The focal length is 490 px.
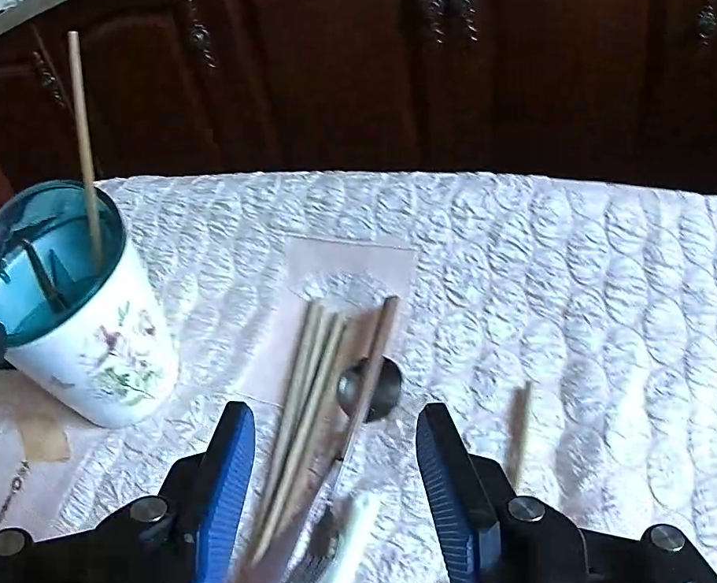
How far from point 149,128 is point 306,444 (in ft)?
2.83

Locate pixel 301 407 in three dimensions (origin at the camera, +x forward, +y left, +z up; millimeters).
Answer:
(298, 36, -73)

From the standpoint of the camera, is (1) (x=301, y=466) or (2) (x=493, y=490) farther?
(1) (x=301, y=466)

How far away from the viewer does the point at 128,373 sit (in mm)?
280

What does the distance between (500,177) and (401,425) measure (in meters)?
0.19

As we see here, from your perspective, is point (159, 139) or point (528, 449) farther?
point (159, 139)

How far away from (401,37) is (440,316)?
22.02 inches

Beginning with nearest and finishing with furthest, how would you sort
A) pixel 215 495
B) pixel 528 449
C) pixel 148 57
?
pixel 215 495 < pixel 528 449 < pixel 148 57

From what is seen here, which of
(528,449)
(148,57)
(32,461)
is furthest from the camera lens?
(148,57)

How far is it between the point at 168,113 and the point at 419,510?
34.97 inches

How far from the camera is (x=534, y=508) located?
0.264ft

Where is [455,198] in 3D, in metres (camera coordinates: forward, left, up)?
(0.338, -0.070, 0.066)

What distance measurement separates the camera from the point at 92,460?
0.29 metres

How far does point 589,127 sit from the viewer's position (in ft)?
2.40

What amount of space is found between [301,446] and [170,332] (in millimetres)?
131

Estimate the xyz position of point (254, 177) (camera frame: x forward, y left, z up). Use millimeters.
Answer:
(391, 86, 95)

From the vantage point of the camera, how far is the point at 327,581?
0.715 feet

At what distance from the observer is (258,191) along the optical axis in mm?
383

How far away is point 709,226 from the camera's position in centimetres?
28.2

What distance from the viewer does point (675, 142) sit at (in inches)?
27.44

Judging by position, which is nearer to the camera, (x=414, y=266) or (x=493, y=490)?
(x=493, y=490)

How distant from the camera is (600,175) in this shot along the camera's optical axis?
0.79m

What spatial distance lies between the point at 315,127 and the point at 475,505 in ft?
2.77
